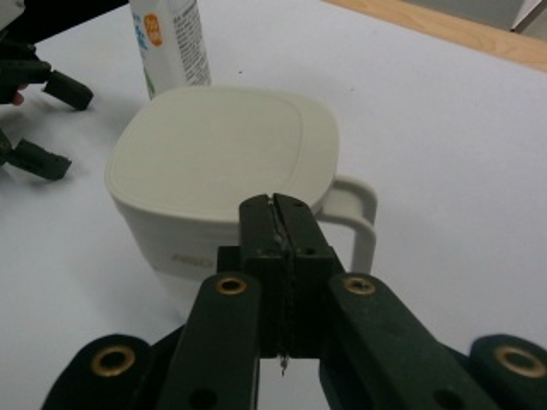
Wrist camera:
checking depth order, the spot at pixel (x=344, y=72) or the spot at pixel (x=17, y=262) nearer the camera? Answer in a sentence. The spot at pixel (x=17, y=262) is the nearer one.
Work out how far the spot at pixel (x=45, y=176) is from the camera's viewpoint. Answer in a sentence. That's 11.0 inches.
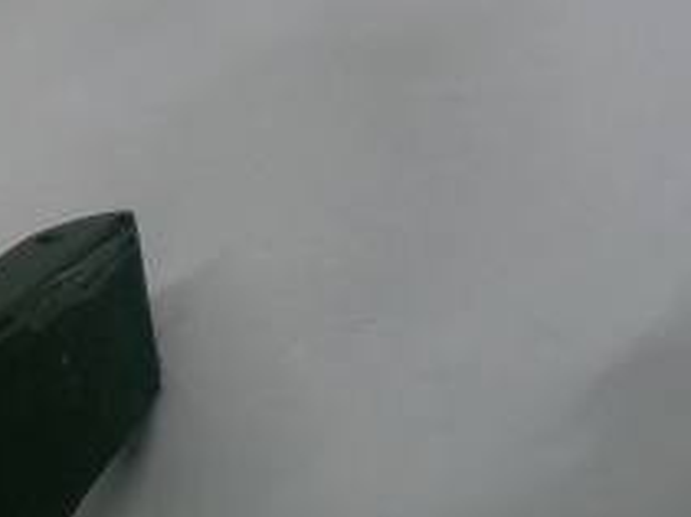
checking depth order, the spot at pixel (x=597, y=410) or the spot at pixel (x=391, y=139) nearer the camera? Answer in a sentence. The spot at pixel (x=597, y=410) is the nearer one.
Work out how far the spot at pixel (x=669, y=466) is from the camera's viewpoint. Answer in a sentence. That's 3.5 inches.
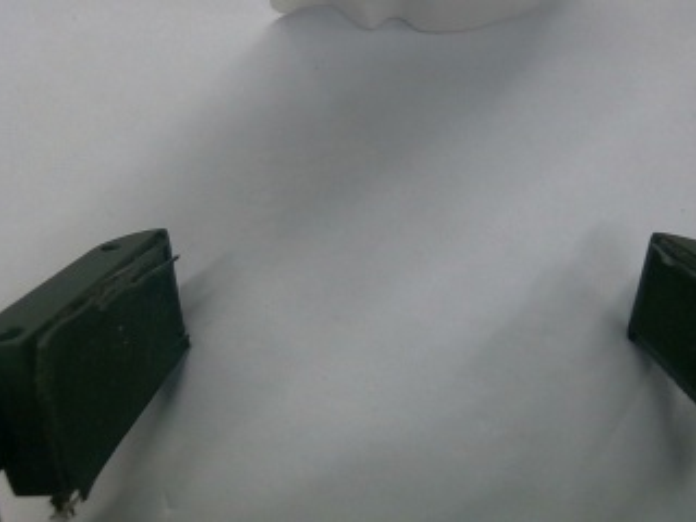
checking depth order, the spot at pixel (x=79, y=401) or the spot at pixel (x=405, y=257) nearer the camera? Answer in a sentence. The spot at pixel (x=79, y=401) is the nearer one.
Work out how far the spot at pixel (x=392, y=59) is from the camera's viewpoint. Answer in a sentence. That's 5.0 inches.
